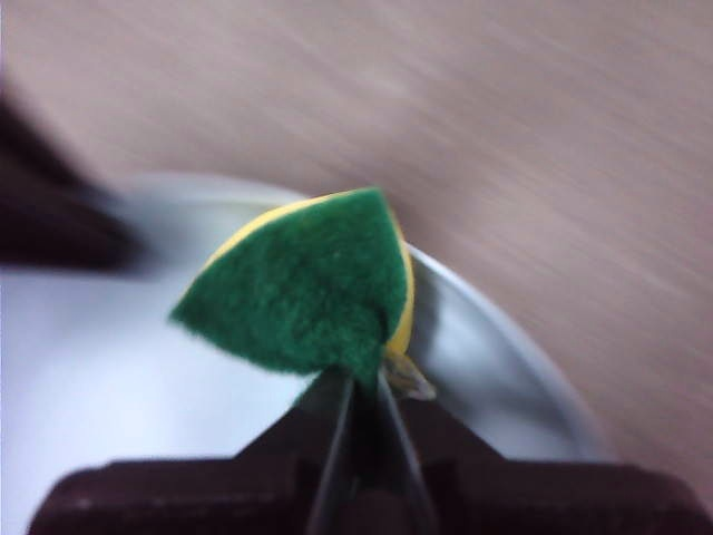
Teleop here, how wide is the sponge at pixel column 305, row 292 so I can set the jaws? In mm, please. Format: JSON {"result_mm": 62}
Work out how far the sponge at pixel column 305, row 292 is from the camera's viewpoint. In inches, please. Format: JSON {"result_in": 5.5}
